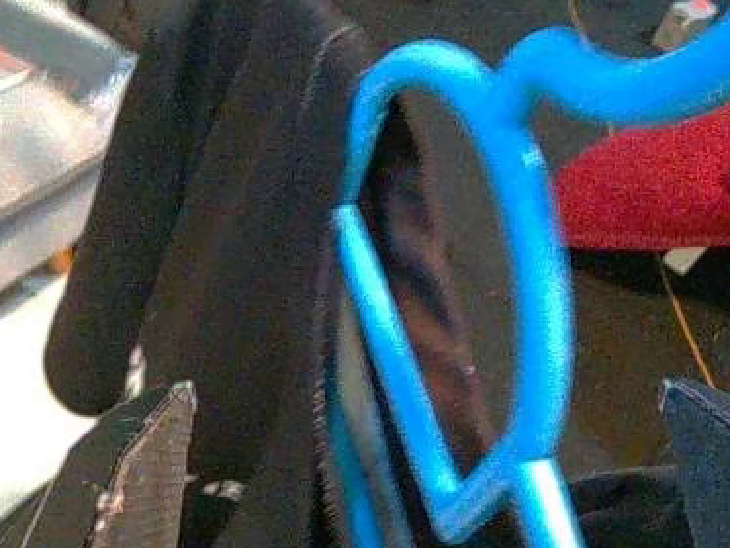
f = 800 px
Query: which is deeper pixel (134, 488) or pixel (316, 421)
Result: pixel (316, 421)
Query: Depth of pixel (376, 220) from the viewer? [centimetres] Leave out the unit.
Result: 16.1
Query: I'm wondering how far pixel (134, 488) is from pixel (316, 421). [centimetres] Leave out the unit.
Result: 8.5
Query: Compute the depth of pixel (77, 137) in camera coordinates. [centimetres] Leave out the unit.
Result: 85.9
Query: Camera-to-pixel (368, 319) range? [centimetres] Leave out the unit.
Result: 15.6
